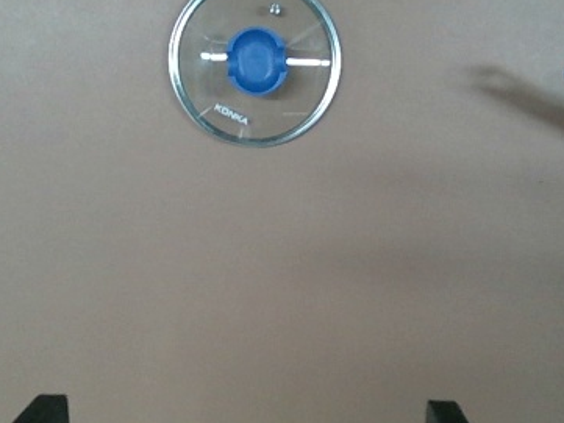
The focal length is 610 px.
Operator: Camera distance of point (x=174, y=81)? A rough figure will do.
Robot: 62 cm
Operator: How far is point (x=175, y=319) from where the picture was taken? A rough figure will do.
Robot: 67 cm
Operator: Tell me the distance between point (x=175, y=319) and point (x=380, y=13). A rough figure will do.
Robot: 39 cm
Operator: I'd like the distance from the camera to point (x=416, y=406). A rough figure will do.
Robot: 71 cm
